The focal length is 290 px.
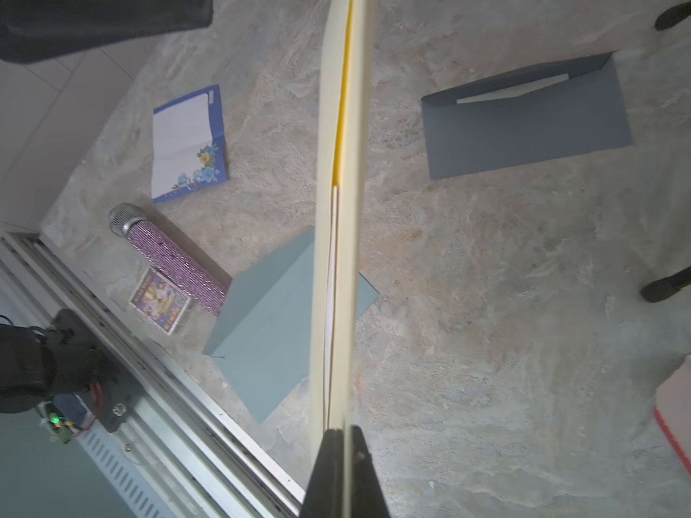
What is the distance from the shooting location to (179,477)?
0.364 m

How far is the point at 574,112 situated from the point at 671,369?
0.926ft

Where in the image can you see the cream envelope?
(340,180)

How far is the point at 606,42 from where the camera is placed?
0.375 meters

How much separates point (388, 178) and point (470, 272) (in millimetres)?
157

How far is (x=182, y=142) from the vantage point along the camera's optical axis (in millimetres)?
479

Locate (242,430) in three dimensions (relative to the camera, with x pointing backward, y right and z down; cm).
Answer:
(-37.0, -13.6, 21.1)

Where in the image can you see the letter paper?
(331, 292)

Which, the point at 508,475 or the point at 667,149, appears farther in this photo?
the point at 667,149

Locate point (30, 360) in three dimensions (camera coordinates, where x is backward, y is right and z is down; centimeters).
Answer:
(-33.4, -37.8, 11.4)

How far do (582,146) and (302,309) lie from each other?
38.8 cm

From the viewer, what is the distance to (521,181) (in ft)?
1.191

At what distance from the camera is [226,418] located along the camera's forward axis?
1.239 ft

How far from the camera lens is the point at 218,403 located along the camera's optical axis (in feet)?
1.261

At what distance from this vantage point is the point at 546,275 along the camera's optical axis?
335mm

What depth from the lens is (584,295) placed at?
1.058 ft

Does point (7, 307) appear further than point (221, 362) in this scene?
Yes

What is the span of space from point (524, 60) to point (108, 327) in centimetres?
69.5

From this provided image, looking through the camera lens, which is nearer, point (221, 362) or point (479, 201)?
point (479, 201)
